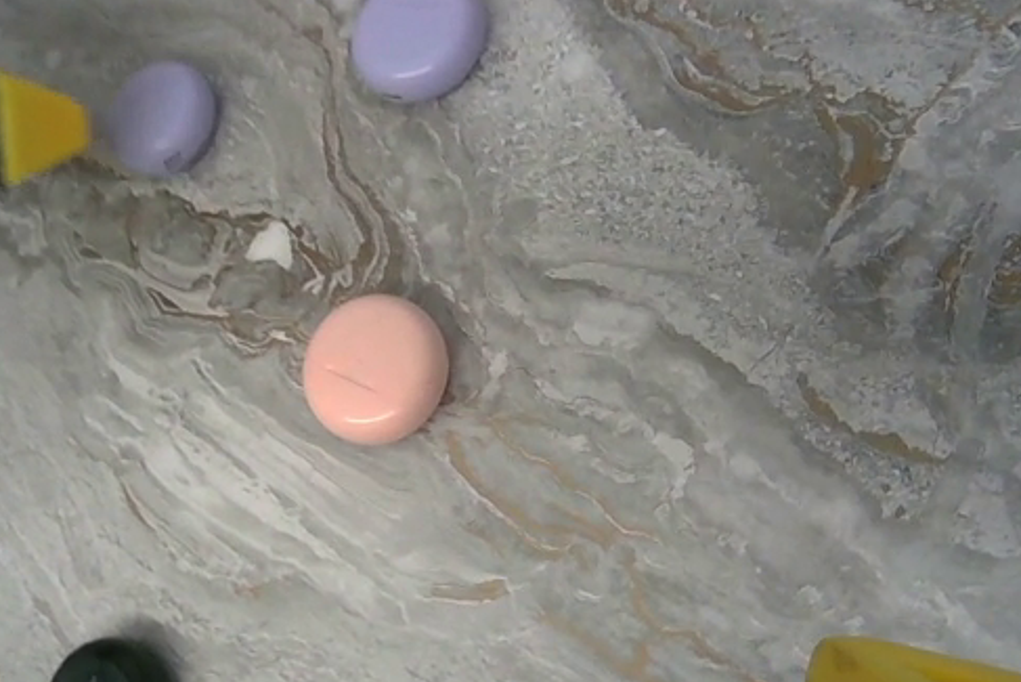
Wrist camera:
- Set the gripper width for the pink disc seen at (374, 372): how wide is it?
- 0.048 meters
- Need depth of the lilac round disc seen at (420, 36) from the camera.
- 0.285 meters
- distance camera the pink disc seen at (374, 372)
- 0.259 meters
